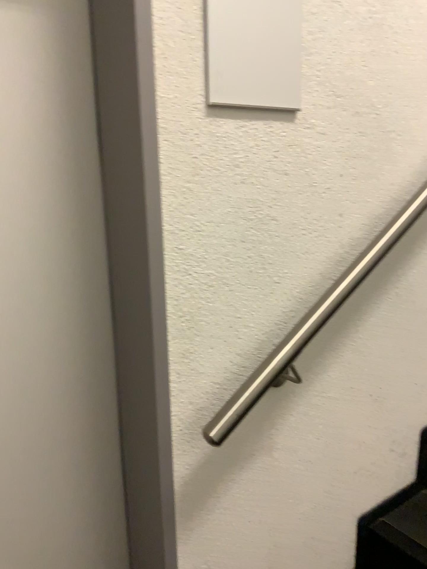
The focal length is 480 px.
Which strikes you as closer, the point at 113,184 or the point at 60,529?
the point at 113,184

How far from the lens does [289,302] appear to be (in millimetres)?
978

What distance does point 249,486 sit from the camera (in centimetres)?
103

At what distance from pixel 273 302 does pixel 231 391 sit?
199 mm

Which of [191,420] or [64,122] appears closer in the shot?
[64,122]

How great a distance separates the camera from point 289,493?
3.65 feet

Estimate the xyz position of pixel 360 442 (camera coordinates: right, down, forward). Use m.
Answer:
(0.38, 0.43, 1.24)

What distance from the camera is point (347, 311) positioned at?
1126 mm

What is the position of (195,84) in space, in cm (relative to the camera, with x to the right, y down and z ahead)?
(-3, -32, 78)

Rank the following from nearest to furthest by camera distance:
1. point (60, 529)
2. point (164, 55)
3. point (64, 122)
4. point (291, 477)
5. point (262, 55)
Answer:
point (164, 55) → point (64, 122) → point (262, 55) → point (60, 529) → point (291, 477)

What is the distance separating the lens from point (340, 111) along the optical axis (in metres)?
1.00

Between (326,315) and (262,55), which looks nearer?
(262,55)

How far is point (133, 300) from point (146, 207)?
16 centimetres

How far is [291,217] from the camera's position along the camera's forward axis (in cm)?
96

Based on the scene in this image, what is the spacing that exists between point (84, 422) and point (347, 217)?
2.28 ft

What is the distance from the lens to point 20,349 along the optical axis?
816 millimetres

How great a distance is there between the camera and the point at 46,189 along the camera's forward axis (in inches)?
31.3

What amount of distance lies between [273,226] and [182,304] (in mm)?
251

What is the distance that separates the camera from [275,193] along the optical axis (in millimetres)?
930

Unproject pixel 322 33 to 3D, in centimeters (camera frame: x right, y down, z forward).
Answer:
(21, -47, 92)

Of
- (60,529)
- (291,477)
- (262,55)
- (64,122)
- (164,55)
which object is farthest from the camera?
(291,477)

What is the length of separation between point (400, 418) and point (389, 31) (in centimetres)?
95

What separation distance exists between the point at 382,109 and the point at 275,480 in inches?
34.2
